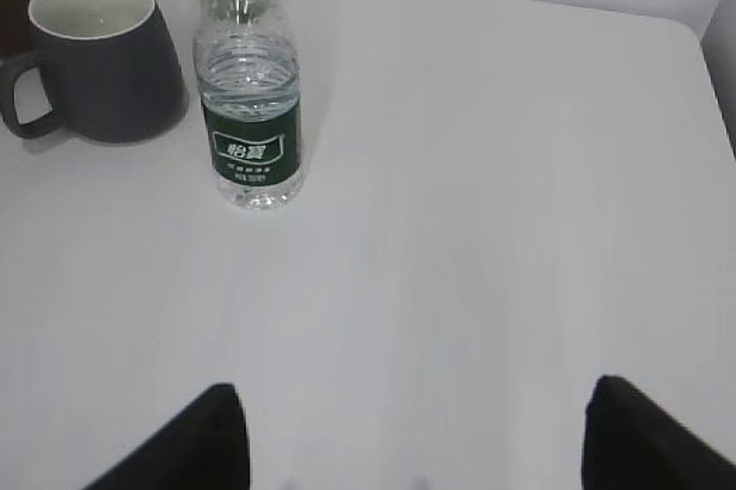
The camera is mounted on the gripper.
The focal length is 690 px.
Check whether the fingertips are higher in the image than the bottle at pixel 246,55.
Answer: no
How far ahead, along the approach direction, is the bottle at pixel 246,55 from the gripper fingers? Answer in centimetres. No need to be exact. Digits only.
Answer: 28
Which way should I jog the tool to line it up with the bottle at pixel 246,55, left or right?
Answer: left
